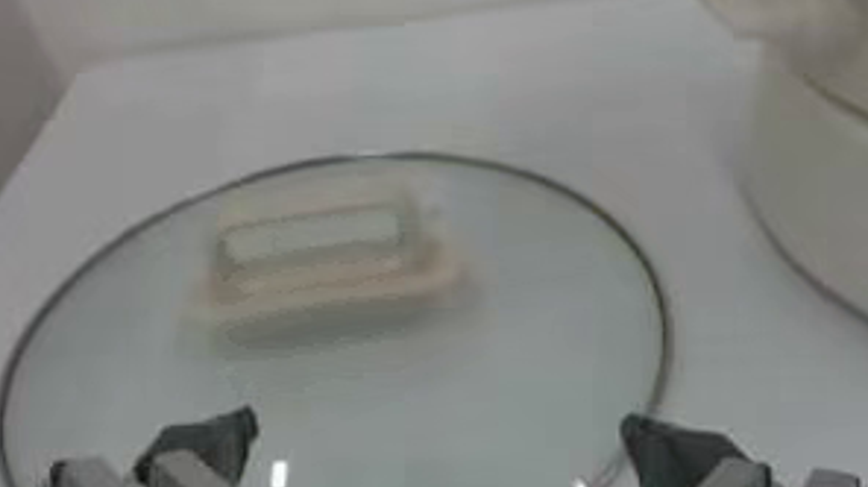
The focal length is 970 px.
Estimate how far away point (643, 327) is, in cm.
39.3
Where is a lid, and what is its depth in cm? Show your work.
Pixel: (409, 300)
Edge pixels: (28, 332), (668, 341)
Size in pixels = √((668 − 28)² + (341 − 332)²) = 640 px
Actual size ≈ 28.0 cm
Distance = focal length × actual size ÷ size in pixels = 970 × 28.0 ÷ 640 = 42.4 cm
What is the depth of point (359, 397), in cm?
38.2
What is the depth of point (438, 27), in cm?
67.6
